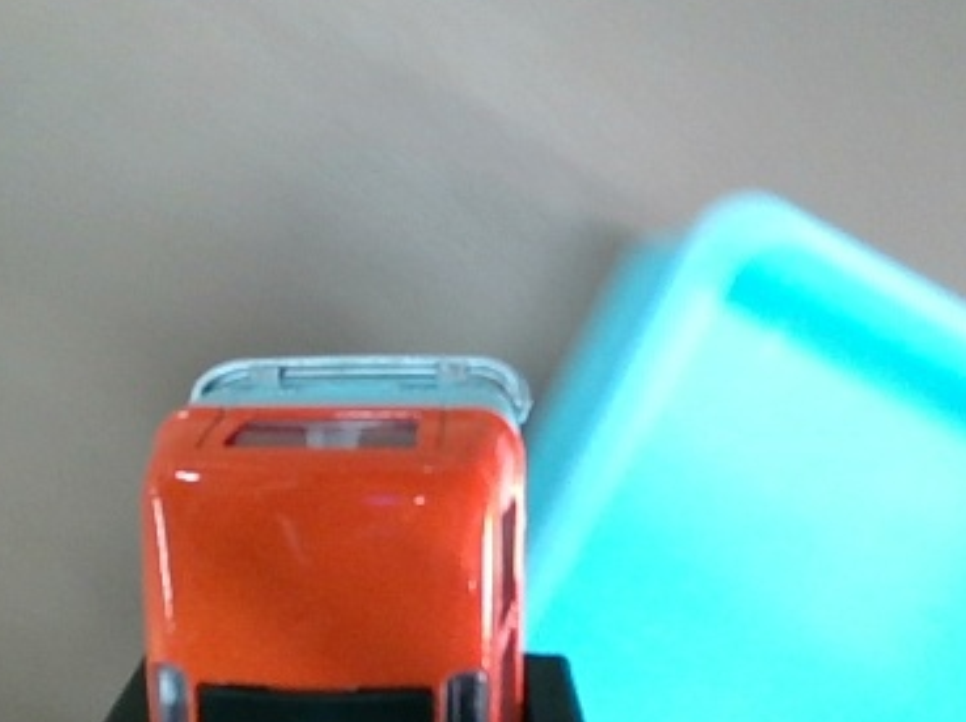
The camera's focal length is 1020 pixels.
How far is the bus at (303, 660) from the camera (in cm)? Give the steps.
Physical size ≈ 4.3 cm
Edge pixels: (147, 660), (519, 660)
Size in pixels = 519 - 147 = 372 px
Depth = focal length · physical size / size in pixels = 1020 · 4.3 / 372 = 11.8 cm
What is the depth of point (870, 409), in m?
0.324
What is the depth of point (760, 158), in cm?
31.5
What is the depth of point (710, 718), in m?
0.334
